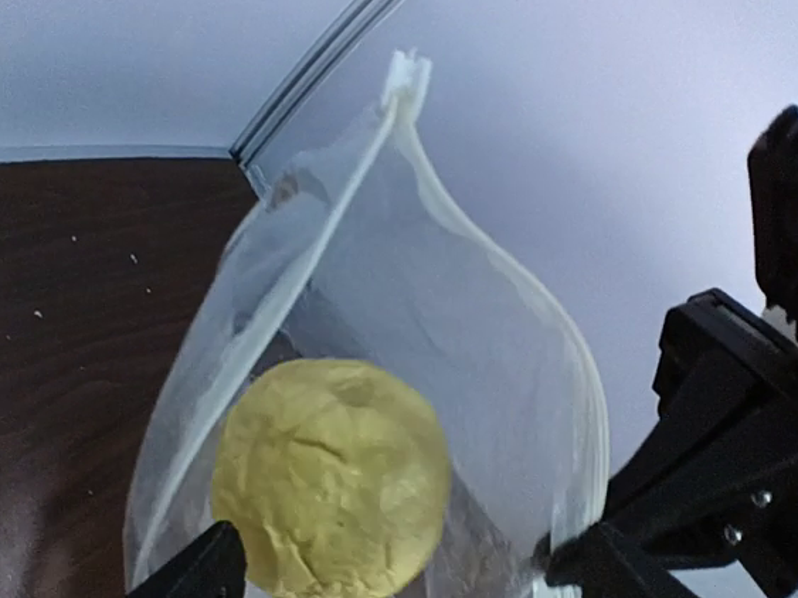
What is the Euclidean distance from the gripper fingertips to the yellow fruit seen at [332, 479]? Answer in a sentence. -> The separation between the fingertips and the yellow fruit seen at [332, 479] measures 2.4cm.
